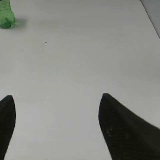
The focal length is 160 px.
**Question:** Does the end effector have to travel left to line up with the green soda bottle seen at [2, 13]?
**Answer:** Yes.

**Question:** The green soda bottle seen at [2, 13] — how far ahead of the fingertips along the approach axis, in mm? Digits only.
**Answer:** 407

